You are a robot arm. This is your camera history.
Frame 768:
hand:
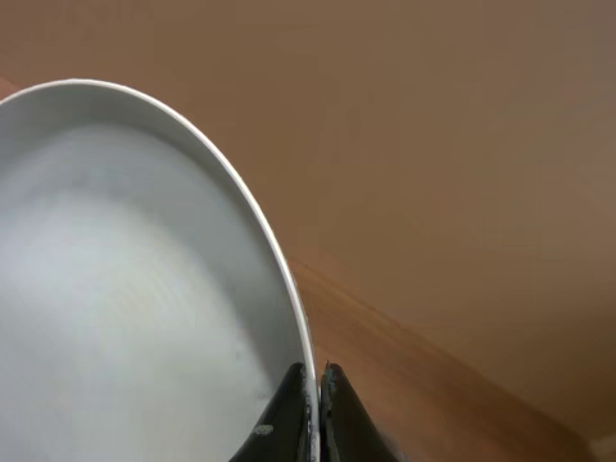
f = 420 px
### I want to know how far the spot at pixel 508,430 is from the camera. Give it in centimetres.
71.2

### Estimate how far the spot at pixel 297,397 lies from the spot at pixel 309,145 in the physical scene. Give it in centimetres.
49.6

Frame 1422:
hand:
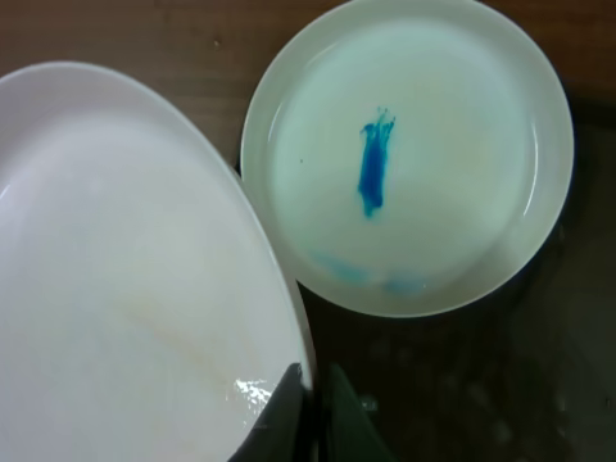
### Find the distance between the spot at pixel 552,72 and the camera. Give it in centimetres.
24.1

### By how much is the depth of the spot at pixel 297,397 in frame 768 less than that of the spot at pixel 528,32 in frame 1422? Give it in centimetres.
19.0

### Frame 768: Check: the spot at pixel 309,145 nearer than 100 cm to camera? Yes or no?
yes

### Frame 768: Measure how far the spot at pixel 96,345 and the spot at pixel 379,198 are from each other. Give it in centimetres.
48.9

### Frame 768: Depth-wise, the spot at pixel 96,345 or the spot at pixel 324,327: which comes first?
spot at pixel 96,345

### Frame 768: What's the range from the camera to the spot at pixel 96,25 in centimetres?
48.7

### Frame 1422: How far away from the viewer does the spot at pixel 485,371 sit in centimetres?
24.8

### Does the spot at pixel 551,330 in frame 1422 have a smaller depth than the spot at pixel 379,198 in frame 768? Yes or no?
yes

